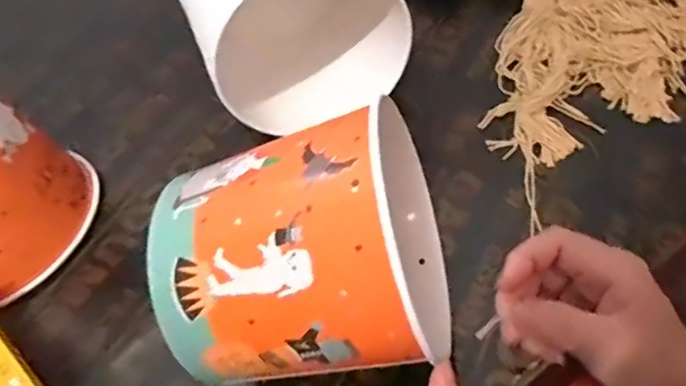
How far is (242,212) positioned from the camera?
333 mm

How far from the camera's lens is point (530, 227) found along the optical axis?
44.4cm

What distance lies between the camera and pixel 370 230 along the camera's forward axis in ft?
0.986

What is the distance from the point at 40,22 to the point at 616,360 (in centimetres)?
89.5

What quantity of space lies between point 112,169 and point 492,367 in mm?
385

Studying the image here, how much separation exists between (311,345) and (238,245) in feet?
0.216

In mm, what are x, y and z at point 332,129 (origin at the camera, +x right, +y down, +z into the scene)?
(-4, -36, 337)

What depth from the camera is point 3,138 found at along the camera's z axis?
48.0cm

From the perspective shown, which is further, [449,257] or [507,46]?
[507,46]

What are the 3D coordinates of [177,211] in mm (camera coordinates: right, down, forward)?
(-87, 9, 352)

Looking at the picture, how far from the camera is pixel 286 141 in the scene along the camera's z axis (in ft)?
1.155

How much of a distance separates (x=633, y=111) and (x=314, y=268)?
33.5cm

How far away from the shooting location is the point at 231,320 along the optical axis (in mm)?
335

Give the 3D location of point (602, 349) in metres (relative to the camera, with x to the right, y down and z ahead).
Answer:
(0.136, 0.082, 0.298)

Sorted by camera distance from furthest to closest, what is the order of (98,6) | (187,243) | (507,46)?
(98,6) → (507,46) → (187,243)

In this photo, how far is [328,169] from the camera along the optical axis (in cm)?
31.9

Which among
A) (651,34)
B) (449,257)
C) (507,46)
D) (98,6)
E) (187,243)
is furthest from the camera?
(98,6)

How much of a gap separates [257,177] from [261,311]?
71 mm

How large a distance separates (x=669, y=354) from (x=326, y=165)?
0.207 metres

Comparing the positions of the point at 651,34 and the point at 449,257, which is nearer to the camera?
the point at 449,257

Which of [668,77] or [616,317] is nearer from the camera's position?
[616,317]

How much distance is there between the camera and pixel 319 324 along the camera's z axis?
32.4 centimetres

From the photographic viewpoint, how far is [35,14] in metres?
0.907
